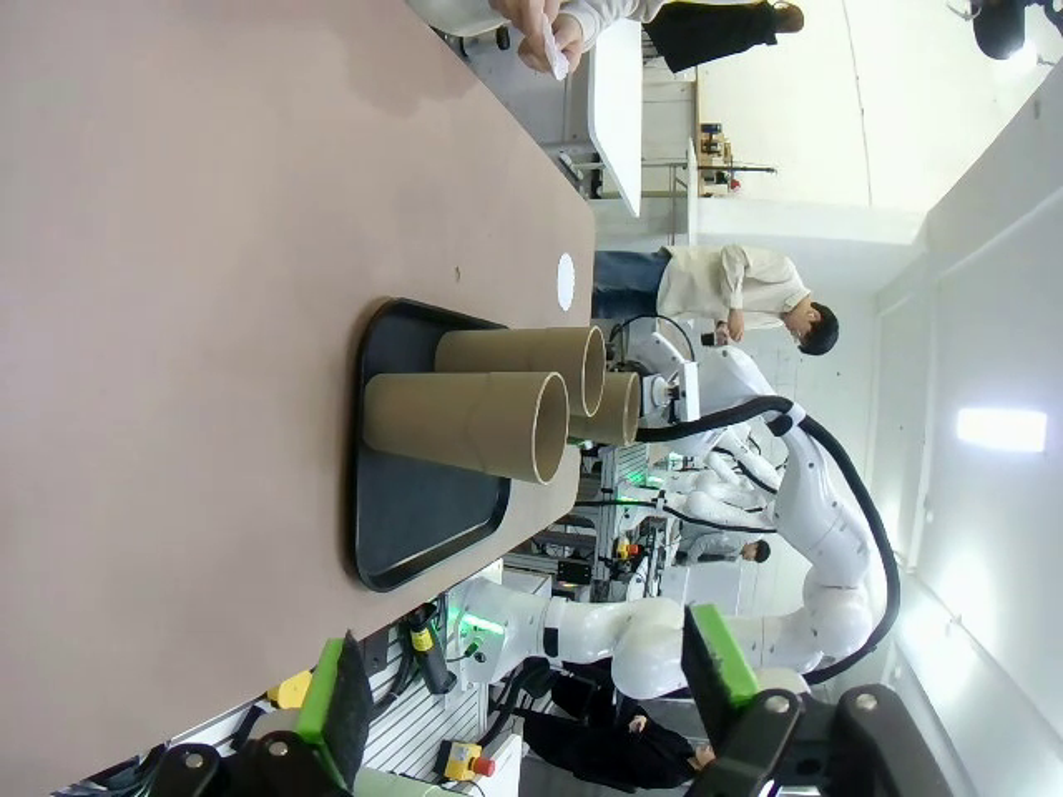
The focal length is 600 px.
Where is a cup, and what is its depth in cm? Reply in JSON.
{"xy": [500, 424], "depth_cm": 42.7}
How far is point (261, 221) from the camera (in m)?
0.360
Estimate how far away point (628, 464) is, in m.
2.780
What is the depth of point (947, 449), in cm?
307.4
